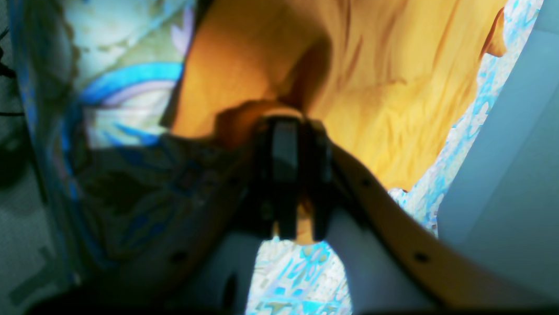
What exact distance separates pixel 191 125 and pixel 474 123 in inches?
24.70

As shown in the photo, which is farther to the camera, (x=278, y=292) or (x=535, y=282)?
(x=535, y=282)

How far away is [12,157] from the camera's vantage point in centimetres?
69.4

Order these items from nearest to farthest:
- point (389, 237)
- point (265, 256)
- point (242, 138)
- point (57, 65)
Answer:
point (389, 237), point (57, 65), point (242, 138), point (265, 256)

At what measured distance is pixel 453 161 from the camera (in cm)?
57.9

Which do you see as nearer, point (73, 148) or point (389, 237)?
point (389, 237)

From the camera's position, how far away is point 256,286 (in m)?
0.191

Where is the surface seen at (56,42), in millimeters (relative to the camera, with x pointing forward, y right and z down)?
(82, -61, -32)

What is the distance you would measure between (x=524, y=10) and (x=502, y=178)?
1.240ft

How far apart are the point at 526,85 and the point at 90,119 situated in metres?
0.787

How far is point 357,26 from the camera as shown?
0.135 m

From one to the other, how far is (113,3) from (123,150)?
44 millimetres

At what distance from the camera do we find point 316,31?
4.41 inches

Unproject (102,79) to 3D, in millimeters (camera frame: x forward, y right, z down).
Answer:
(88, -52, -23)

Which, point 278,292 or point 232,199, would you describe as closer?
point 232,199

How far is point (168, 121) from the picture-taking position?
104 millimetres

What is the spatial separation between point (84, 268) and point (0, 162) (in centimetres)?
80.0

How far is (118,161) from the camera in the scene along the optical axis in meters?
0.099

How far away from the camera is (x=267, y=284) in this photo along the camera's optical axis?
0.665 feet

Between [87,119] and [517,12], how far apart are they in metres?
0.570

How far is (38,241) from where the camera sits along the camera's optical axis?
812 mm

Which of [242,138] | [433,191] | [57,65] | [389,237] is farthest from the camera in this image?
[433,191]
